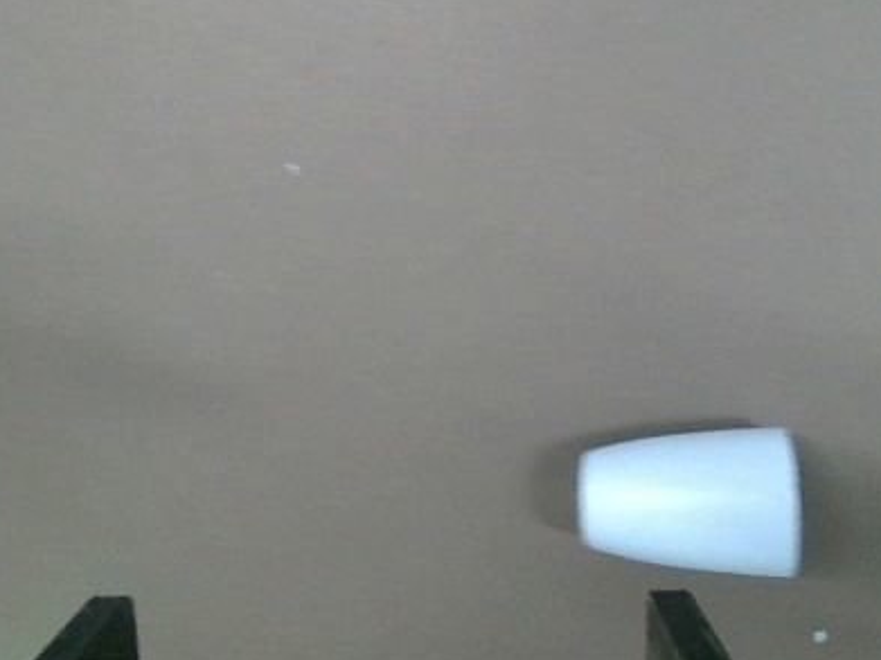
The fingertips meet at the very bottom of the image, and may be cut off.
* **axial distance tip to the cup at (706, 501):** 10.9 in
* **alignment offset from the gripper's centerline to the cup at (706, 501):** Right by 5.5 in / down by 2.1 in
